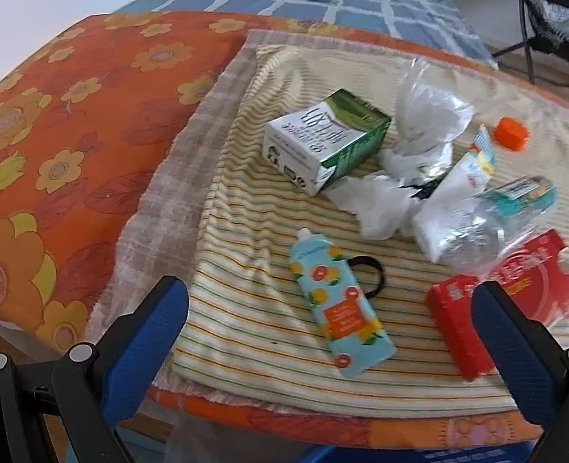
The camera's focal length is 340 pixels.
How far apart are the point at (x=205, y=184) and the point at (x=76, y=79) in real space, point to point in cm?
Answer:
About 35.6 cm.
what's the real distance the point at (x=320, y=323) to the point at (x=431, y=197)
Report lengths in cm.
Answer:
About 12.8 cm.
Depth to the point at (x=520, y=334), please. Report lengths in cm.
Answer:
About 7.3 cm.
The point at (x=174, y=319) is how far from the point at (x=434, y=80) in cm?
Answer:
About 48.5 cm.
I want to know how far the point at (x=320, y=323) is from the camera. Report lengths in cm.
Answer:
About 22.4 cm.
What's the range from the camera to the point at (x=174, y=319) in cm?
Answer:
About 10.4 cm.
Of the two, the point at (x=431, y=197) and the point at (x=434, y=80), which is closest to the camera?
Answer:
The point at (x=431, y=197).
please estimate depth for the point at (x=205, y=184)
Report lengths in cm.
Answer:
About 29.5 cm.
